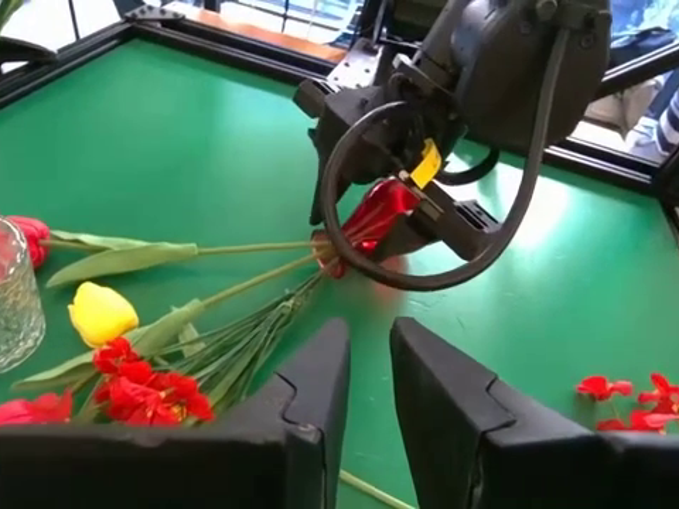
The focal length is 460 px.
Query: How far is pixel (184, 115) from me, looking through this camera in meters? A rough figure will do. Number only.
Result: 0.51
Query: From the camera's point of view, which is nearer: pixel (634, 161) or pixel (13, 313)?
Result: pixel (13, 313)
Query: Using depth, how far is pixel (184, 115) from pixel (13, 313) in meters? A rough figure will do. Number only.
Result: 0.33
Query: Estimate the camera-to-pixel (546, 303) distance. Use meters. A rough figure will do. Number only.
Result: 0.42
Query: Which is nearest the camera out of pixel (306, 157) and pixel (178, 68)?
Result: pixel (306, 157)
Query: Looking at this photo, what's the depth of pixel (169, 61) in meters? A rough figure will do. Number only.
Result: 0.60
